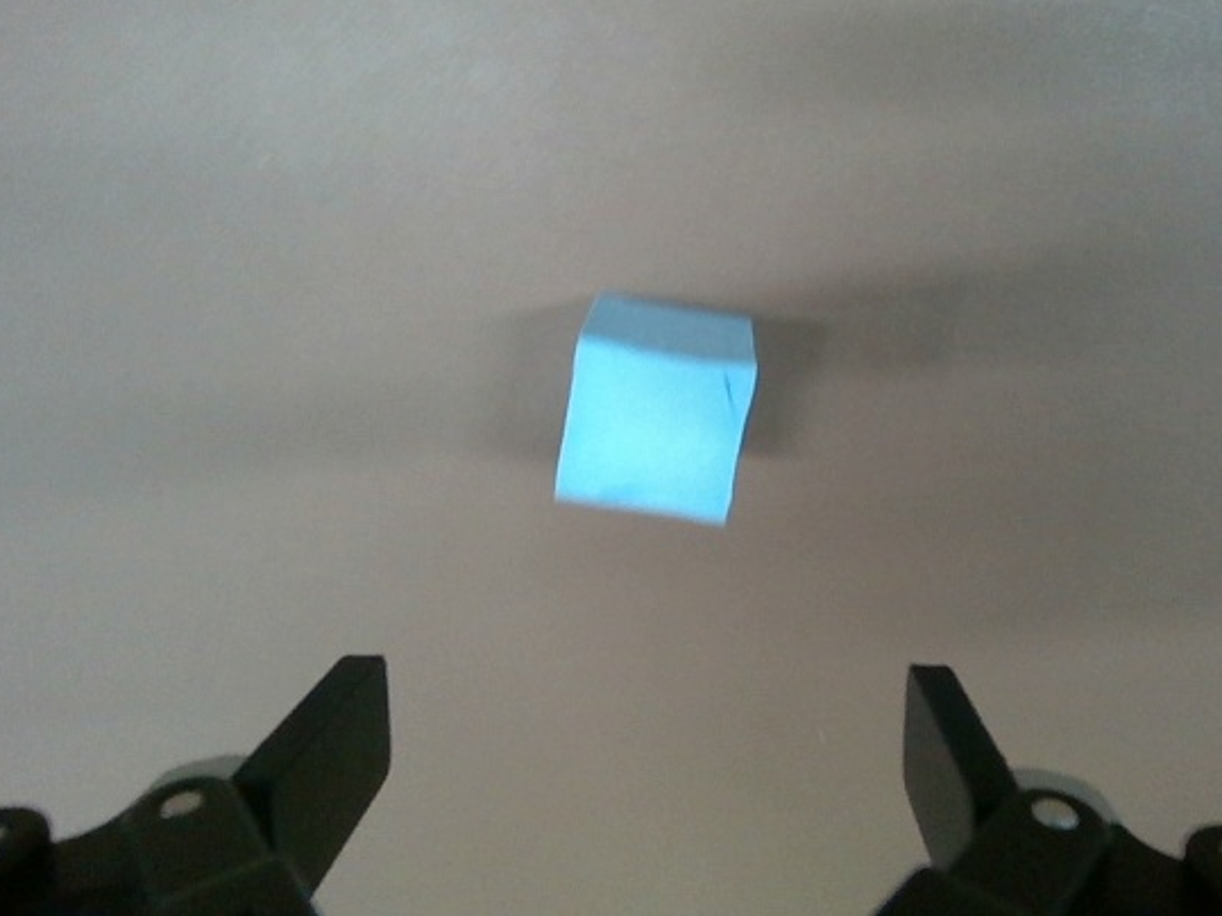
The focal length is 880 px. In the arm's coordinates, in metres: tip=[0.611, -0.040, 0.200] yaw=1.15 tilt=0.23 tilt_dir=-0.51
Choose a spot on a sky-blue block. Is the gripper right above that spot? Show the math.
Sky-blue block: pixel (663, 384)
Going straight down, the gripper lands at: (680, 431)
Offset right in the picture ≈ -0.006 m
Offset up in the picture ≈ 0.017 m
Picture right, in the arm's axes = (cos(yaw), sin(yaw)) = (cos(1.15), sin(1.15)) = (0.408, 0.913)
Picture up, in the arm's axes = (-sin(yaw), cos(yaw)) = (-0.913, 0.408)
Move = offset right * picture right + offset up * picture up = -0.006 * (0.408, 0.913) + 0.017 * (-0.913, 0.408) = (-0.018, 0.001) m
New position = tip + move = (0.611, -0.040) + (-0.018, 0.001) = (0.593, -0.039) m
Distance to move = sqrt((-0.018)^2 + 0.001^2) = 0.018 m
Lined up (within 0.02 m)? 0.018 < 0.02, so yes
